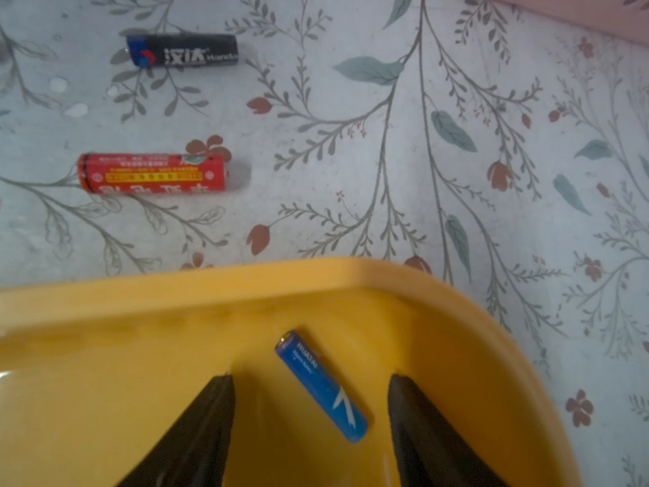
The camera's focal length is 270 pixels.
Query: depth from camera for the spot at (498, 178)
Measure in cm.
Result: 15.7 centimetres.
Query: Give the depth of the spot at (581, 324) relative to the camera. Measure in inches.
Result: Estimated at 6.2 inches.
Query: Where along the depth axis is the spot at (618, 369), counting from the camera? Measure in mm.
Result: It's about 160 millimetres away.
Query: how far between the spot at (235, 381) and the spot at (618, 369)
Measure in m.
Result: Roughly 0.205 metres.
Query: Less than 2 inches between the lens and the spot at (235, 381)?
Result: Nope
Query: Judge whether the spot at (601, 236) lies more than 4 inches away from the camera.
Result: Yep
